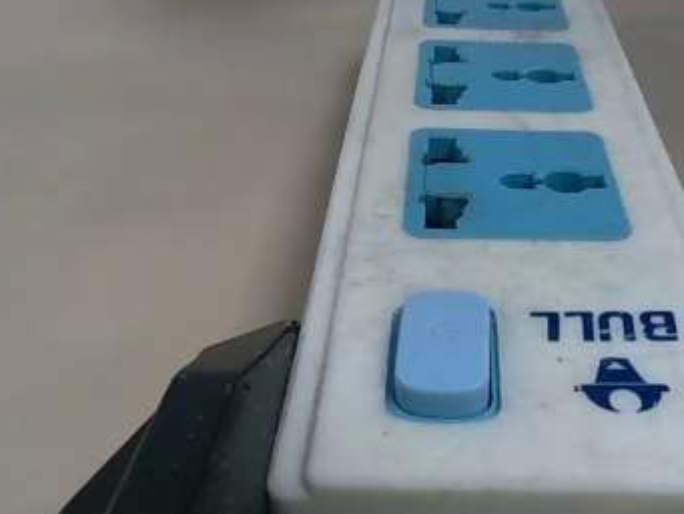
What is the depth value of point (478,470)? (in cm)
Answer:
It's roughly 7.9 cm from the lens.
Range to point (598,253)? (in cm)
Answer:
Around 10.7 cm.
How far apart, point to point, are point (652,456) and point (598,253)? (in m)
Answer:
Estimated: 0.036 m.
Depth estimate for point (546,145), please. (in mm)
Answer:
132 mm or so.
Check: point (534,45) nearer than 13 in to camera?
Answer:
Yes
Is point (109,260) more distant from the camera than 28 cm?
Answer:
No
